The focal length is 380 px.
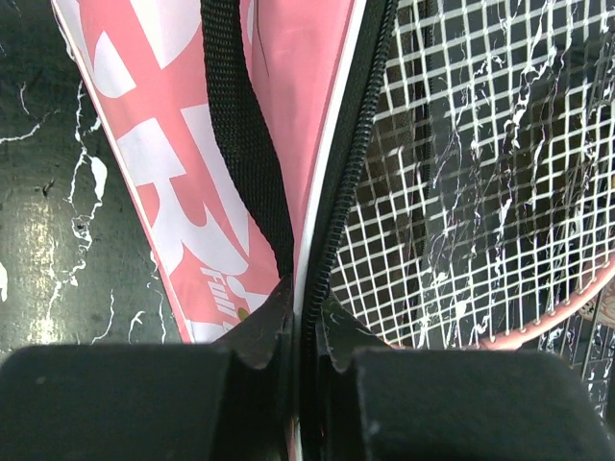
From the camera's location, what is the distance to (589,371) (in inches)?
1.29

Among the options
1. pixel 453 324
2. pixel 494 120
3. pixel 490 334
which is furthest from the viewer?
pixel 490 334

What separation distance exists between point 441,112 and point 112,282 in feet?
0.982

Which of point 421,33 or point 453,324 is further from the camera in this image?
point 453,324

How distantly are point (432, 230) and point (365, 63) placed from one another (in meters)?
0.278

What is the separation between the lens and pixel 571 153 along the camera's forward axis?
0.414 metres

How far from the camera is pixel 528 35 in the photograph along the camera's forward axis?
0.357 m

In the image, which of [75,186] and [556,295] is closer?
[75,186]

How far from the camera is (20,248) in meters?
0.227

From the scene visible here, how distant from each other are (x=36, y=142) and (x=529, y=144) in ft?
1.400

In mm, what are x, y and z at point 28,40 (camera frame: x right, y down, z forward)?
(-159, -110, 211)

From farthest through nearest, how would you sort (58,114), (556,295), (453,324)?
1. (556,295)
2. (453,324)
3. (58,114)

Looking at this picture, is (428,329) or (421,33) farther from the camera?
(428,329)

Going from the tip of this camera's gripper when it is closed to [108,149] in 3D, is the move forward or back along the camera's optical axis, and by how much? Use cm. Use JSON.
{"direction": "forward", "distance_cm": 8.7}

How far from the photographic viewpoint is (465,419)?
0.030m

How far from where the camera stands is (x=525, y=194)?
396 millimetres

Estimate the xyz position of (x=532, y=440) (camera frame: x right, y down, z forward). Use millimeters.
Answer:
(18, 16, 29)

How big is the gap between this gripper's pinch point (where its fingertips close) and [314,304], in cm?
4.3

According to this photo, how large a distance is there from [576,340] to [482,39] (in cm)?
39.7

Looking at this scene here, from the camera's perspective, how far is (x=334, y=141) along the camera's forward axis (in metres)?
0.103

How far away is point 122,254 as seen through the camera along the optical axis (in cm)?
25.0

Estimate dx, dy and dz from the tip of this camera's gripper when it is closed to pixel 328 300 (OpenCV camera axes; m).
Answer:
(0.008, 0.001, -0.037)

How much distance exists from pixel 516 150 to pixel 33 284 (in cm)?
42.8

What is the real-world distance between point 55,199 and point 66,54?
0.086m

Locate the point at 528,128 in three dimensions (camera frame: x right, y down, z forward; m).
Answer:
(0.226, -0.109, 0.381)

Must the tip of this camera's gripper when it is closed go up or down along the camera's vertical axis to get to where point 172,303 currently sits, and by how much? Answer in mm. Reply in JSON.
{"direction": "down", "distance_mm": 29}

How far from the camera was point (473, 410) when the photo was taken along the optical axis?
31 millimetres
